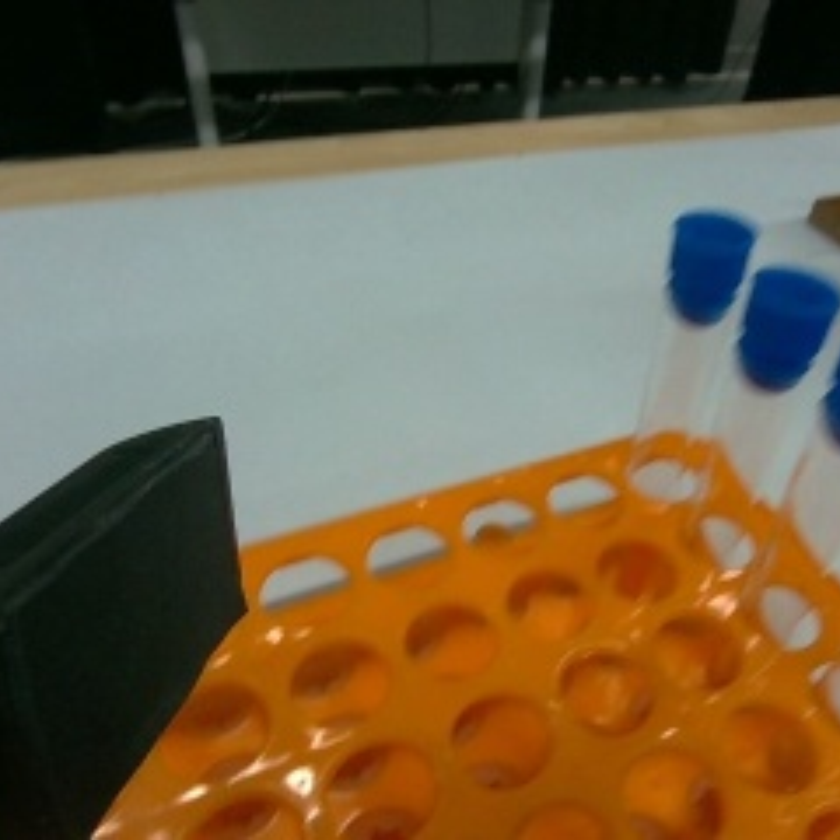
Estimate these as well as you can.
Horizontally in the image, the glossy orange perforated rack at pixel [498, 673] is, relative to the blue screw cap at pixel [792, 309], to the left.
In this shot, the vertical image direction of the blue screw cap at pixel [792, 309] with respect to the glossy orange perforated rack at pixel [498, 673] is up.
